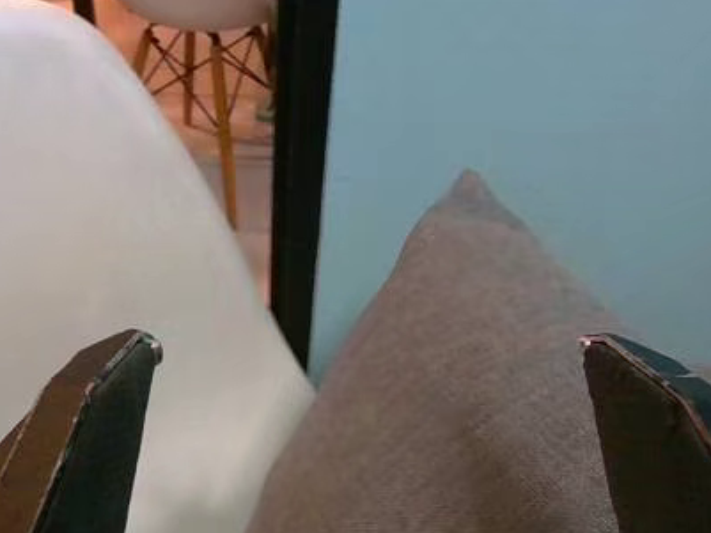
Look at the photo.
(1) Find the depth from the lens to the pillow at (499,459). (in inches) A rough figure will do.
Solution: 7
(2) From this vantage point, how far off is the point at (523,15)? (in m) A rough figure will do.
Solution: 0.43
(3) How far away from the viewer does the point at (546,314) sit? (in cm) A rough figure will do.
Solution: 22
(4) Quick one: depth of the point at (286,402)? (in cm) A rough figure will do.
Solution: 55
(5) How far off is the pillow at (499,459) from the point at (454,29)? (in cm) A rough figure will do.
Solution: 31
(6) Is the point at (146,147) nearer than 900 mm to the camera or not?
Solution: yep
